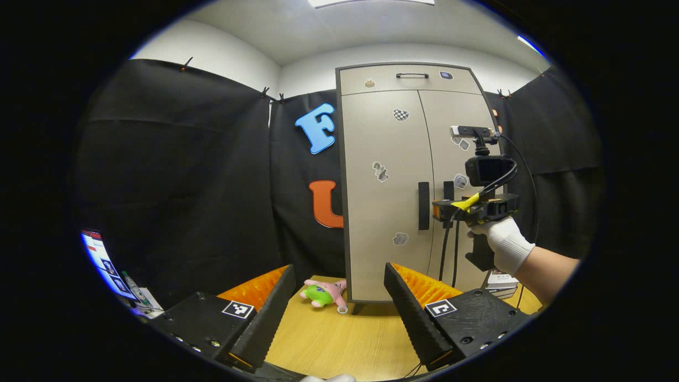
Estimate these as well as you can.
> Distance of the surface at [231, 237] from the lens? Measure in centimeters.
74.8
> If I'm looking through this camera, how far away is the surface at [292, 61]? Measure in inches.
52.1
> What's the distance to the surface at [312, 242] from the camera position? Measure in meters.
1.032
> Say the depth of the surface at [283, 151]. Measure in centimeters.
103.1
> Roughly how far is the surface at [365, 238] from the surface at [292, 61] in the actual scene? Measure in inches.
77.5
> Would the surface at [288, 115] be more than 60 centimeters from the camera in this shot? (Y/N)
Y.
